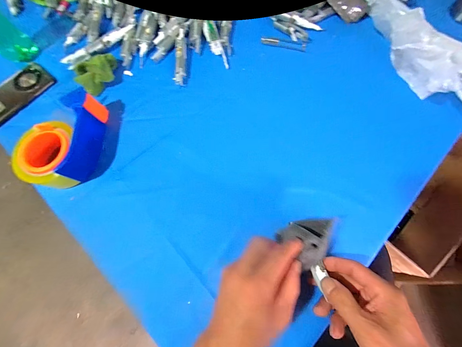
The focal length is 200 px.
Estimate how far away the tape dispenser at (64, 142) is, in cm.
33.7
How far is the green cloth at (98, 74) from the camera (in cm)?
38.6
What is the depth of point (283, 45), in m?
0.423
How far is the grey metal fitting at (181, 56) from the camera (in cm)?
40.7
